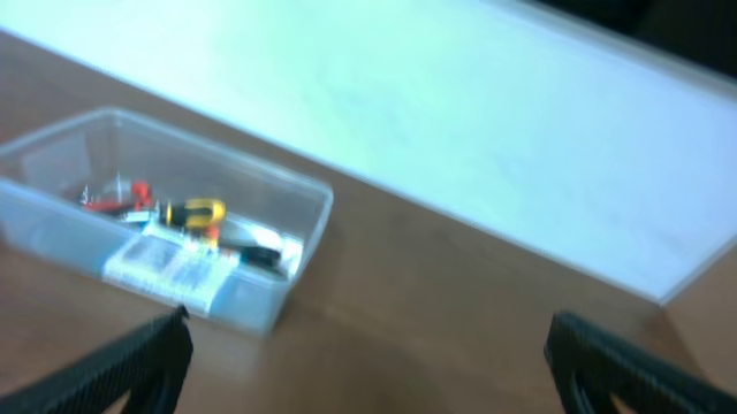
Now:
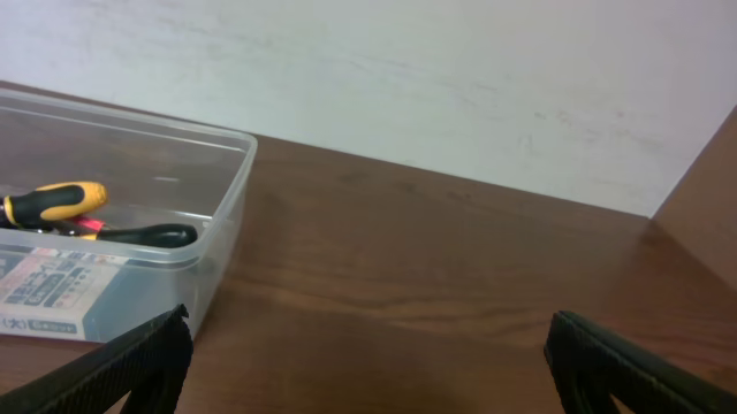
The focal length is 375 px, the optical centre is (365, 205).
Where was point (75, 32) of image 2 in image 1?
[211, 69]
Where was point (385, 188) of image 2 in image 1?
[423, 234]
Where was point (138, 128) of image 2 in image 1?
[255, 171]
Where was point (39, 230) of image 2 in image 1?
[182, 229]
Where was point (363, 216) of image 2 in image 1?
[400, 257]
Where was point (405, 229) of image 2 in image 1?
[431, 275]
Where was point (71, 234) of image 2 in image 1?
[201, 236]
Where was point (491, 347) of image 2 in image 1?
[473, 385]
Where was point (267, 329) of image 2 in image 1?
[317, 334]
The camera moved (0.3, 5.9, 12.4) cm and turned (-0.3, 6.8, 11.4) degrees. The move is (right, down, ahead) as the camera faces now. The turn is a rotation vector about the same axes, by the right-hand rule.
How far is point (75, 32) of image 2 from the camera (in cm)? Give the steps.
In image 1: (211, 69)
Lens distortion: small
With the camera's turn undone = (211, 69) rotated by (0.3, -6.8, -11.4) degrees = (130, 98)
Shift in y = 98 - 32 = 66 px
Pixels from centre = 98 - 205 = -107 px
Depth = (focal length × move down - pixels from centre × move ahead) / shift = (375 × 5.9 - (-107) × 12.4) / 66 = (2212.5 - (-1326.8)) / 66 = 3539.3 / 66 = 53.6 cm
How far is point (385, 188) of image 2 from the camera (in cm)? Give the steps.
In image 1: (423, 234)
Lens distortion: small
With the camera's turn undone = (423, 234) rotated by (0.3, -6.8, -11.4) degrees = (383, 224)
Shift in y = 224 - 188 = 36 px
Pixels from centre = 224 - 205 = 19 px
Depth = (focal length × move down - pixels from centre × move ahead) / shift = (375 × 5.9 - 19 × 12.4) / 36 = (2212.5 - 235.6) / 36 = 1976.9 / 36 = 54.9 cm
